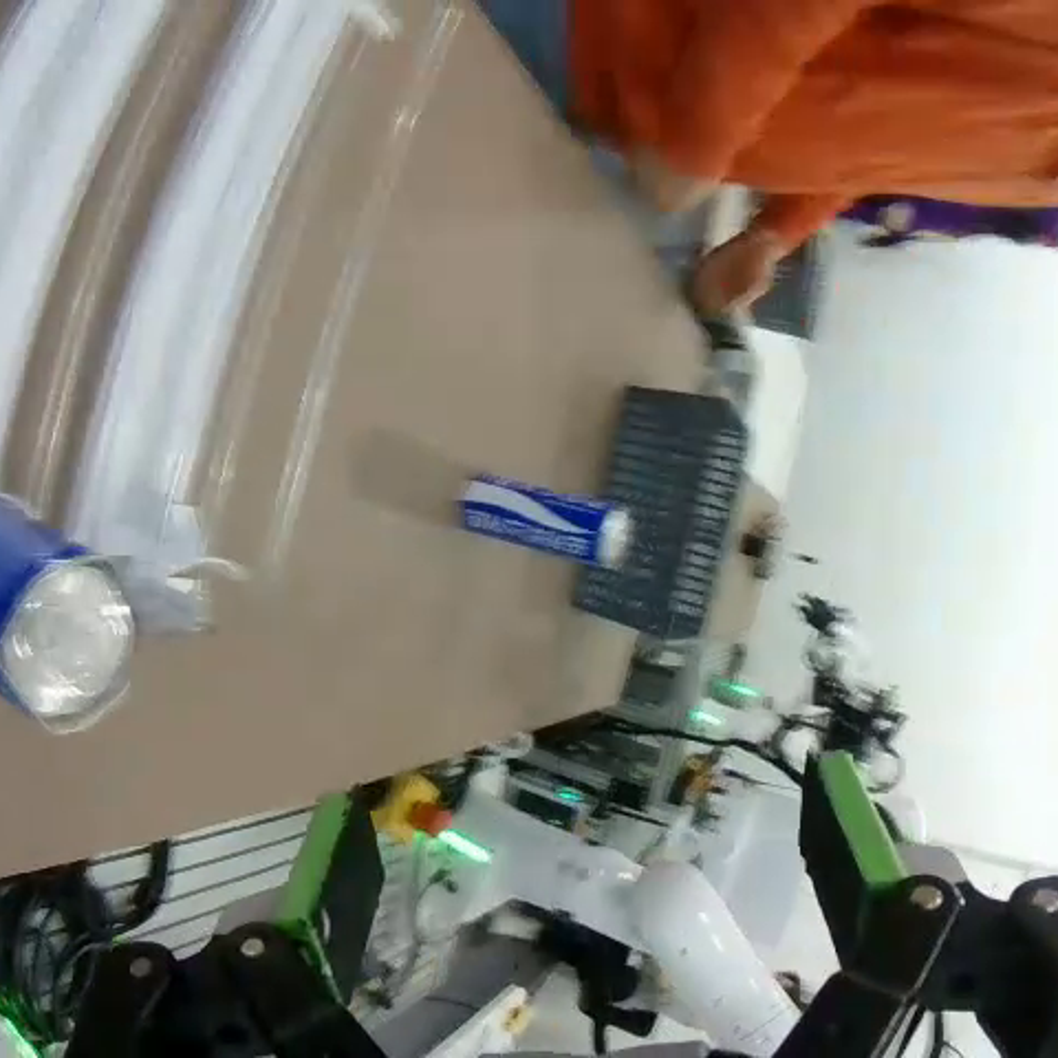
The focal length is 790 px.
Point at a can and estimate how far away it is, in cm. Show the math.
Location: (541, 519)
Endpoints: (539, 549), (552, 493)
Apparent size = √((552 − 539)² + (549 − 493)²) = 57 px
True size ≈ 4.7 cm
Depth = focal length × true size ÷ apparent size = 790 × 4.7 ÷ 57 = 65.1 cm
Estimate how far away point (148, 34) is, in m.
0.269
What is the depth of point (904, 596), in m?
4.330
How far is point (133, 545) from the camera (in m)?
0.334
